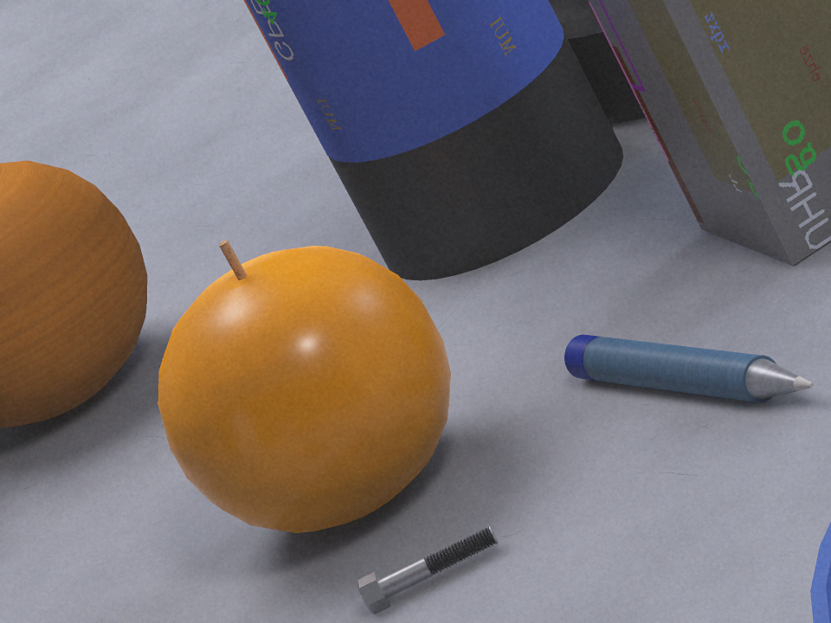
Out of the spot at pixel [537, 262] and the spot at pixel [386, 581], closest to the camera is the spot at pixel [386, 581].
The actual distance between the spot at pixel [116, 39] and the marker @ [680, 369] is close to 23 inches.
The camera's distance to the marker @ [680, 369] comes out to 32 inches.
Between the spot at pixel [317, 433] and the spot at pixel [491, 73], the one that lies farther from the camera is the spot at pixel [491, 73].
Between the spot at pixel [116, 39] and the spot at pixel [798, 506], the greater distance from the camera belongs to the spot at pixel [116, 39].
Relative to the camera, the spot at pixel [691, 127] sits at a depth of 34 inches.
